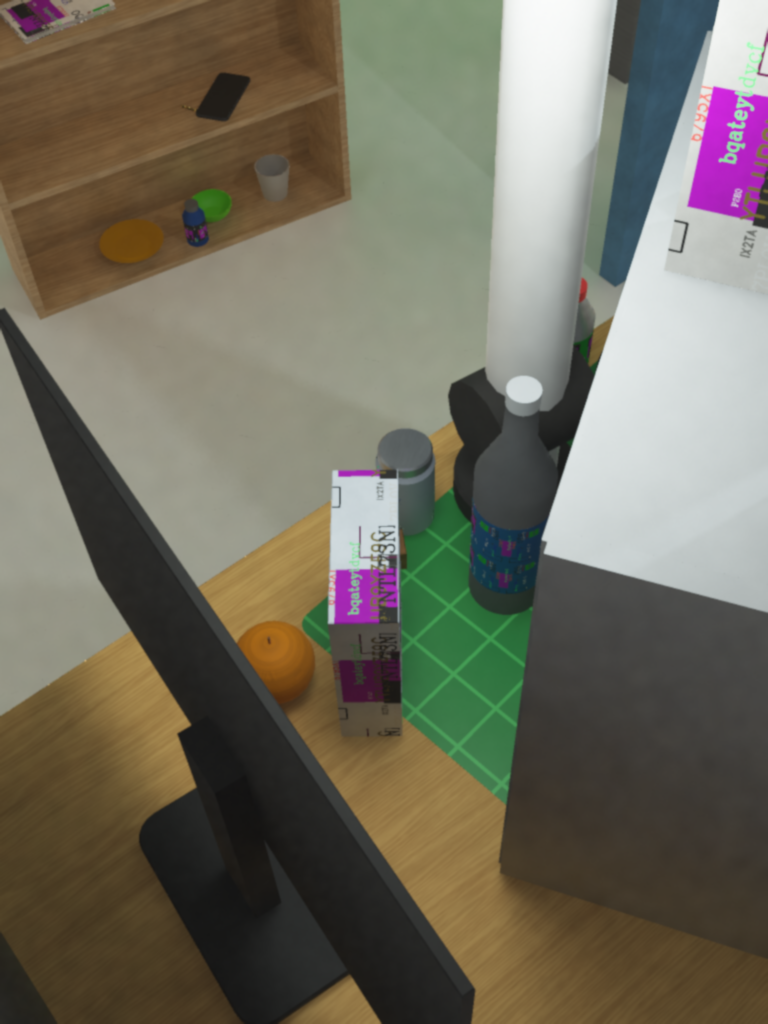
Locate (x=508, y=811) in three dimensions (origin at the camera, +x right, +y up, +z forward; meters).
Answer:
(0.099, -0.239, 1.000)

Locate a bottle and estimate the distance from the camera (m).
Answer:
(511,505), 1.118 m

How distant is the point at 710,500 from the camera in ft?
2.36

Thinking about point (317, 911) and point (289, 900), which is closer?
point (317, 911)

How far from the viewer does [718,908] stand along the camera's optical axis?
3.328ft

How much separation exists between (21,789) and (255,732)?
51.5 cm

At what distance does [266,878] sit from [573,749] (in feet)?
1.01

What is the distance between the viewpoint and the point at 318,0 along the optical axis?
2.57m

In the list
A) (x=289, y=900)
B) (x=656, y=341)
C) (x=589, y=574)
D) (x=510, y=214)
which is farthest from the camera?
(x=289, y=900)

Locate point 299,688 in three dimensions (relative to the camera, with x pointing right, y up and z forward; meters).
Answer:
(-0.080, -0.166, 1.183)

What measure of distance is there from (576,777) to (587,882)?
0.20 meters

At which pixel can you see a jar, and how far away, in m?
(412, 476), 1.245 m

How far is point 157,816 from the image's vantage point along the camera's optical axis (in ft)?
3.75

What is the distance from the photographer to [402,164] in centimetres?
299.7

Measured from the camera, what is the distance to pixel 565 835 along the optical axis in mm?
1001

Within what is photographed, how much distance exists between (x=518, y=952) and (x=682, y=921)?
141mm

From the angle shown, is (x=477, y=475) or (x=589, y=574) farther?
(x=477, y=475)

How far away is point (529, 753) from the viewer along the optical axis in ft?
2.97

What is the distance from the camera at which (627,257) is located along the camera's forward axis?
268.2 cm
